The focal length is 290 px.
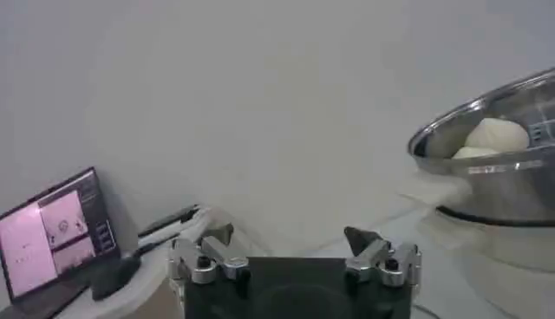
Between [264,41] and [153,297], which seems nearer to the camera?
[153,297]

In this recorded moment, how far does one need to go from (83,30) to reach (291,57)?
53.5 centimetres

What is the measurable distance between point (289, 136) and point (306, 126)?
4.7 centimetres

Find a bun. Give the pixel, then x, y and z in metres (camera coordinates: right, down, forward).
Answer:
[497,135], at (0.302, -0.033, 0.386)

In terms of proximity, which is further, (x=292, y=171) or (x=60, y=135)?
(x=60, y=135)

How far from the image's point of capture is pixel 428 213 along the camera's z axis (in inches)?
14.92

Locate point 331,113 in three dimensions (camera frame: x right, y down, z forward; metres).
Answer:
(0.130, -0.106, 0.663)

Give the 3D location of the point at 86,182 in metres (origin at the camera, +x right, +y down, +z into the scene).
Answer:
(-0.513, 0.061, 0.770)

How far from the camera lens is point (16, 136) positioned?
804 mm

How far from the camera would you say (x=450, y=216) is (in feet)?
1.098

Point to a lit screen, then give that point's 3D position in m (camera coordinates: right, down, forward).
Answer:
[58,231], at (-0.599, 0.196, 0.783)

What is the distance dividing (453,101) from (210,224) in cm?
62.7

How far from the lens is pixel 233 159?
726mm

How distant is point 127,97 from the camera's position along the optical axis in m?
0.735

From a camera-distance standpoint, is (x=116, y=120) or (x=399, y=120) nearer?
(x=399, y=120)

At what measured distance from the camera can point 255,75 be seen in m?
0.673

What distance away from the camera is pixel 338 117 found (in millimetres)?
662

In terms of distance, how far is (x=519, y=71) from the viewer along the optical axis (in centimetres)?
57.9

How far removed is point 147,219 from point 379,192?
0.626m
